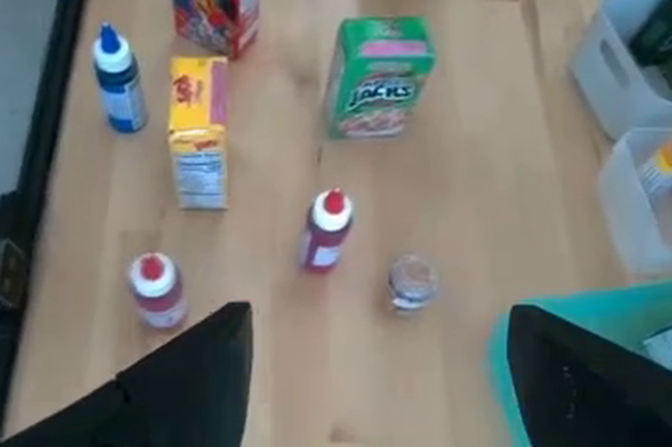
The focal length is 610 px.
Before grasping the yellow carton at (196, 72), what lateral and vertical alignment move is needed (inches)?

left: 4.2 in, then up: 0.2 in

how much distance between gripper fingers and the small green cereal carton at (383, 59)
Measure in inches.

about 16.1 in

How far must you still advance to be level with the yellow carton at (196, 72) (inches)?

about 14.1 in

